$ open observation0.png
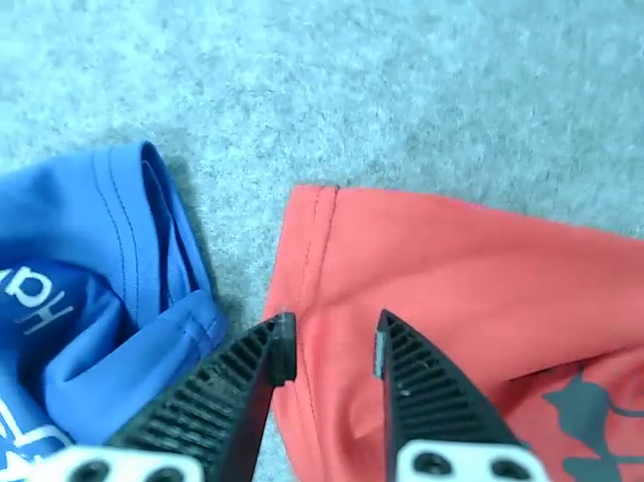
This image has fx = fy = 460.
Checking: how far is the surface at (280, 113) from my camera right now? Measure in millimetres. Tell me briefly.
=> 176 millimetres.
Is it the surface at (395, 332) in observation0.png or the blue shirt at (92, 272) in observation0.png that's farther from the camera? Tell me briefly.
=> The blue shirt at (92, 272) in observation0.png.
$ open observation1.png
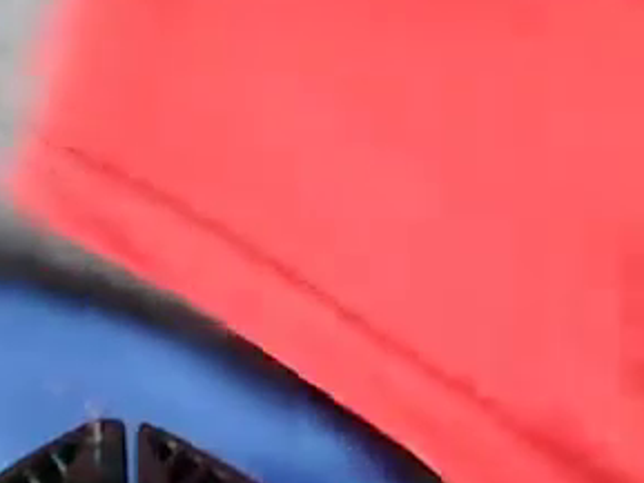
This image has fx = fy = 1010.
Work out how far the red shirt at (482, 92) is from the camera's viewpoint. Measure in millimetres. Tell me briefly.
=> 201 millimetres or so.
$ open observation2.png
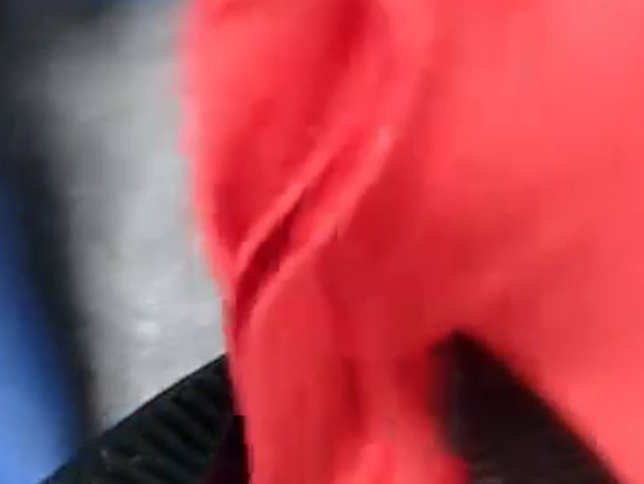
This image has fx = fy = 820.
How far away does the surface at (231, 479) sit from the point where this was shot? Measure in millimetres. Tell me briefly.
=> I'd say 108 millimetres.
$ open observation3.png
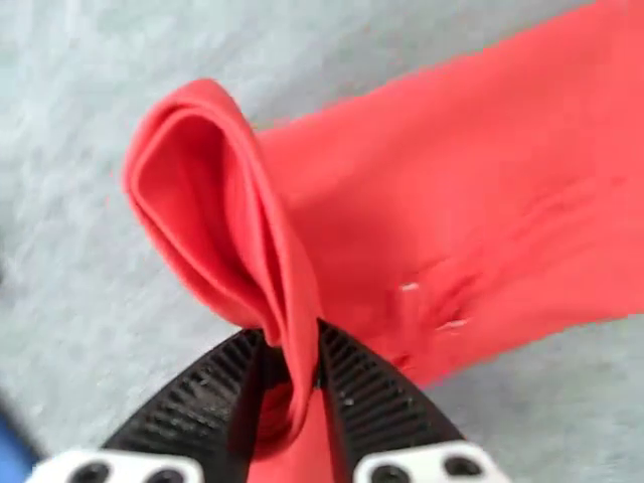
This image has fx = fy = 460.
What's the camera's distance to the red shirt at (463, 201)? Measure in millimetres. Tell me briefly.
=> Depth: 191 millimetres.
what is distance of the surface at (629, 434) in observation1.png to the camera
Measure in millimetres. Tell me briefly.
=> About 208 millimetres from the camera.
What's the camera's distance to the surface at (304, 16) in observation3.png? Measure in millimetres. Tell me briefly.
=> The surface at (304, 16) in observation3.png sits about 202 millimetres away.
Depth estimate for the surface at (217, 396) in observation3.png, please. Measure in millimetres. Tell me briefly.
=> Close to 94 millimetres.
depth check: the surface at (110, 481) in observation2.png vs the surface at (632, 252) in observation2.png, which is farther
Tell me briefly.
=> The surface at (632, 252) in observation2.png, by depth.
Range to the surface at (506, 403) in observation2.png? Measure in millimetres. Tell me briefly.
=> I'd say 107 millimetres.
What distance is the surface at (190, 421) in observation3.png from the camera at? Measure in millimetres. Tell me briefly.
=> Depth: 87 millimetres.
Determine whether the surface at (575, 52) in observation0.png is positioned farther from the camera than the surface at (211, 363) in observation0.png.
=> Yes
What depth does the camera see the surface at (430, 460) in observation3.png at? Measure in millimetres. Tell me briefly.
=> Somewhere near 72 millimetres.
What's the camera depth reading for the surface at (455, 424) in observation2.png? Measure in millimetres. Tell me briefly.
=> Estimated at 102 millimetres.
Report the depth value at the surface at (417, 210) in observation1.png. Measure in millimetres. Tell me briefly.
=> Somewhere near 209 millimetres.
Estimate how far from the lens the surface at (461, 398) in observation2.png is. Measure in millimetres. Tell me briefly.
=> The depth is 108 millimetres.
